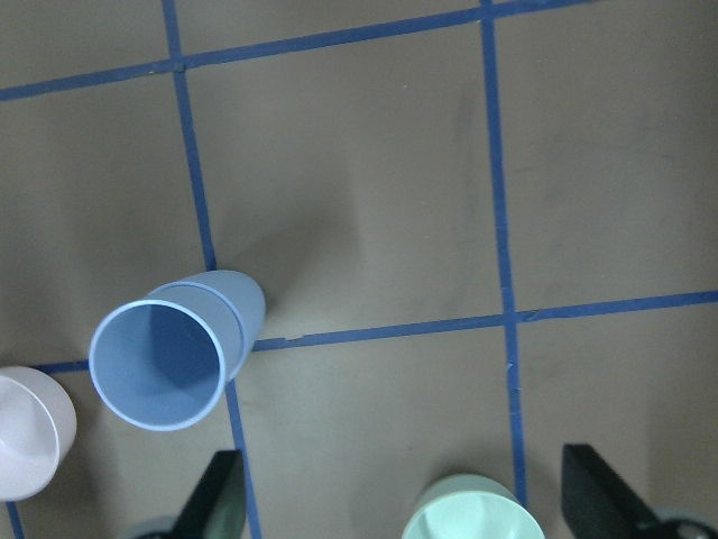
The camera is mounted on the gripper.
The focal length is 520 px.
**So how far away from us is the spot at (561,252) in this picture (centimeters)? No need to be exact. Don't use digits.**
forty-two centimetres

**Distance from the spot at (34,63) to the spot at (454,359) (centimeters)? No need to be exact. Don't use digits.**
forty-two centimetres

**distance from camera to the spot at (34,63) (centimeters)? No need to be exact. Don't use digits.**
forty-two centimetres

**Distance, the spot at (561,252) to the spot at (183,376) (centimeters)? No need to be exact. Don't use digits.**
thirty centimetres

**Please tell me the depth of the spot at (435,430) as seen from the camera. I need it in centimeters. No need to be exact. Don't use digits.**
forty-six centimetres

